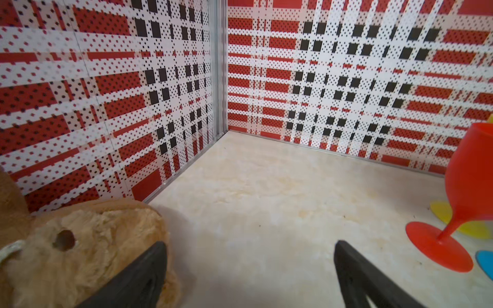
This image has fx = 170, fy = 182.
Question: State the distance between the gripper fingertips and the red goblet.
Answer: 13.3 inches

